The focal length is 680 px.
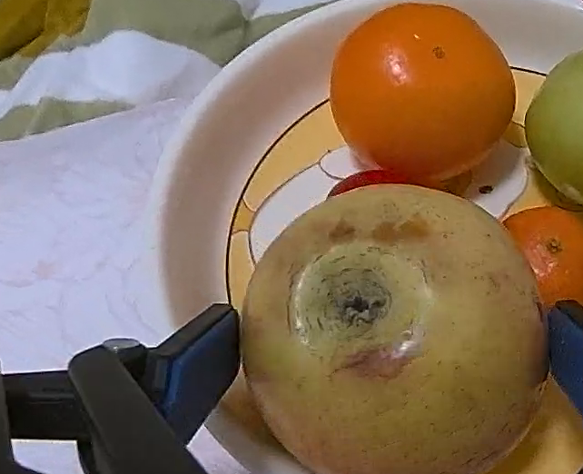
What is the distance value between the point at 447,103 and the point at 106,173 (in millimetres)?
131

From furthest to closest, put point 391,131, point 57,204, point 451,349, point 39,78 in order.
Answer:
point 39,78
point 57,204
point 391,131
point 451,349

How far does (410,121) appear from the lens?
0.20 m

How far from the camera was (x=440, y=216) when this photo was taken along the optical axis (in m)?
0.14

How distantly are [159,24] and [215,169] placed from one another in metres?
0.34

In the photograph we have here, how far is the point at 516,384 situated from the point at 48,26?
0.58 metres

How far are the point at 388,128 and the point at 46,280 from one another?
5.02 inches

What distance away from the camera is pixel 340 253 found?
0.441 feet

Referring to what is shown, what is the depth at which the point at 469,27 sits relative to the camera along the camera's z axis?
199mm

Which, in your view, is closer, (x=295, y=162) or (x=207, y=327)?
(x=207, y=327)

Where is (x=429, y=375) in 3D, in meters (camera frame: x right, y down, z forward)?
(0.025, 0.026, 0.122)

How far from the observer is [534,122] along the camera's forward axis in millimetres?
195

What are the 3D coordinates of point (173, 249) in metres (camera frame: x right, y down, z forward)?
(-0.034, 0.004, 0.194)

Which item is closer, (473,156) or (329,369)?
(329,369)

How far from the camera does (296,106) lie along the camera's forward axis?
0.785ft

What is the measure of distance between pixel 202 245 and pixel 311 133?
0.06 meters

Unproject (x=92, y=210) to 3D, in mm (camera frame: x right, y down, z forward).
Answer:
(-73, -9, 242)

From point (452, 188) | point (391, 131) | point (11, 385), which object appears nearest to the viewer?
point (11, 385)

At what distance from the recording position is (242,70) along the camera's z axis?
22.5 cm

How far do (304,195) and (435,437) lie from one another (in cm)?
11.9

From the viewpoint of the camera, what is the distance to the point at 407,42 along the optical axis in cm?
19.7

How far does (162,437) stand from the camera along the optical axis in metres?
0.08

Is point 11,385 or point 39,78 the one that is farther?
point 39,78
